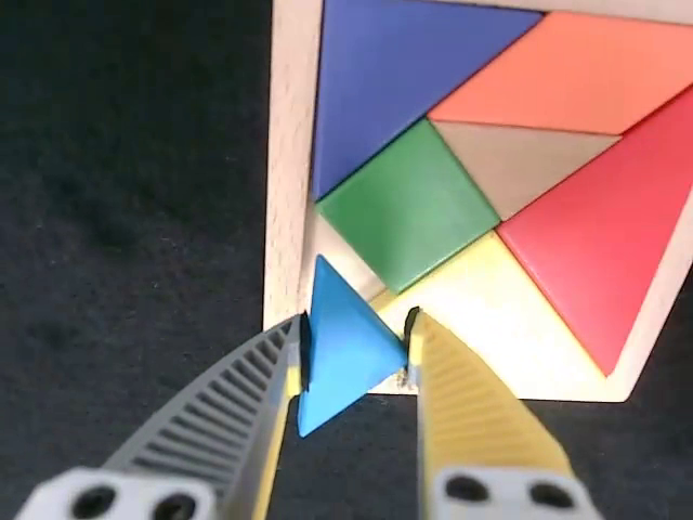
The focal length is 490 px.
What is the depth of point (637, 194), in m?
0.132
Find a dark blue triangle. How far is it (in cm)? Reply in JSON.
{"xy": [401, 65], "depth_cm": 11.3}
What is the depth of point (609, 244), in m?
0.139
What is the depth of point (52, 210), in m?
0.132
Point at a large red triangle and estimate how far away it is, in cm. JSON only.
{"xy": [596, 239], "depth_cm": 13.8}
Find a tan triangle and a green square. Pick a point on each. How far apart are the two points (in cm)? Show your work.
Tan triangle: at (520, 163), depth ~ 12.6 cm
Green square: at (406, 211), depth ~ 12.9 cm
Gap in the image plane ~ 3.1 cm
Depth gap = 12.9 - 12.6 = 0.3 cm
Distance = sqrt(gap in the image plane**2 + depth gap**2) = sqrt(3.1**2 + 0.3**2) = 3.1 cm
